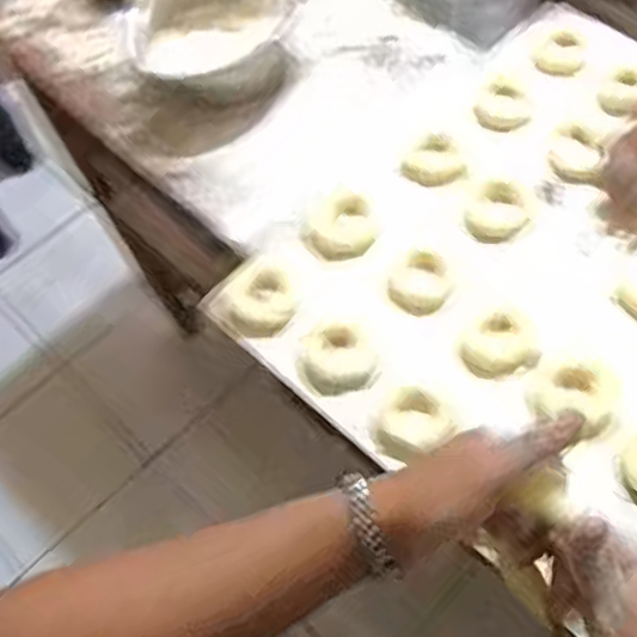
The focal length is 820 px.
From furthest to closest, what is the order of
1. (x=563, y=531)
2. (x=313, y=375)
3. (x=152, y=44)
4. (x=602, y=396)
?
(x=152, y=44)
(x=313, y=375)
(x=602, y=396)
(x=563, y=531)

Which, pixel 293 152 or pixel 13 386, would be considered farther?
pixel 13 386

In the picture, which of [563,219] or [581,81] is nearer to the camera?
[563,219]

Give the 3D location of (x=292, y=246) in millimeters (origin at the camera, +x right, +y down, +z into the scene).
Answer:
(-26, -74, 867)

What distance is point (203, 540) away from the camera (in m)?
0.436

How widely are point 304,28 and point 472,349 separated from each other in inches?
19.94

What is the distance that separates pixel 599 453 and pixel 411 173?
36.6 cm

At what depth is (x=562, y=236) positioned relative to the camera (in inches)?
32.55

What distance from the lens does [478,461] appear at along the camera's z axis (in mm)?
415

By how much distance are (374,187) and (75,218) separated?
4.339 ft

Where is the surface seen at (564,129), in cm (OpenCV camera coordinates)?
(27.5, -21.0, 89.7)

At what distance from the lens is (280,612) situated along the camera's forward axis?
43.6 centimetres

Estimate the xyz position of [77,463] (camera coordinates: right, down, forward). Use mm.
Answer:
(-529, 323, 1877)

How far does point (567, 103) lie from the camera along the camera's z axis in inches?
36.03

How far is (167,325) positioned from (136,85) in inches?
34.43

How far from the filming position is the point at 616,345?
75.6cm

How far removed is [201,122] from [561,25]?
44.7 centimetres

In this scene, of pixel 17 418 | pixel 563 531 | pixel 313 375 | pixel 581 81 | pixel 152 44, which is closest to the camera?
pixel 563 531

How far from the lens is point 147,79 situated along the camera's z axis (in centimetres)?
100.9

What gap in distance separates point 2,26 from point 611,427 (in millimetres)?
958

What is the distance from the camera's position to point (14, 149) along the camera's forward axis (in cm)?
230.4

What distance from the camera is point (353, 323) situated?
806 mm

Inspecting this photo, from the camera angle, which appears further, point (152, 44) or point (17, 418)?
point (17, 418)
